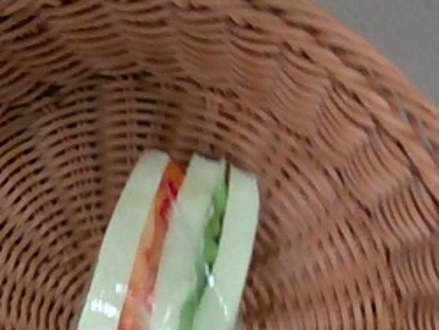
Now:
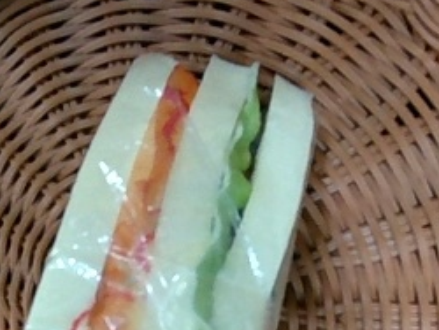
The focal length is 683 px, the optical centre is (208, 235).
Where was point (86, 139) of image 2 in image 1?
[66, 228]
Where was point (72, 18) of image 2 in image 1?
[39, 144]
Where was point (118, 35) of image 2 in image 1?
[75, 153]
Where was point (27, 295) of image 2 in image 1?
out of view
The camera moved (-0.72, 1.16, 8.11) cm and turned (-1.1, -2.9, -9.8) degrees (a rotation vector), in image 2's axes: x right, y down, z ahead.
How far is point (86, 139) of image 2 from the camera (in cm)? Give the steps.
In image 1: (66, 228)
Lens distortion: small
Without the rotation = (66, 228) rotated by (1.1, 2.9, 9.8) degrees = (106, 194)
Disparity in y = 194 - 139 = 55 px
Pixels from centre = 194 - 235 = -41 px
Depth = (focal length * move down - pixels from centre * move ahead) / disparity = (683 * 1.16 - (-41) * 8.11) / 55 = (792.28 - (-332.51)) / 55 = 1124.79 / 55 = 20.5 cm
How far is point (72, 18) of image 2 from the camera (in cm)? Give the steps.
In image 1: (39, 144)
Lens distortion: small
Without the rotation = (39, 144) rotated by (1.1, 2.9, 9.8) degrees = (93, 107)
Disparity in y = 107 - 18 = 89 px
Pixels from centre = 107 - 235 = -128 px
Depth = (focal length * move down - pixels from centre * move ahead) / disparity = (683 * 1.16 - (-128) * 8.11) / 89 = (792.28 - (-1038.08)) / 89 = 1830.36 / 89 = 20.6 cm
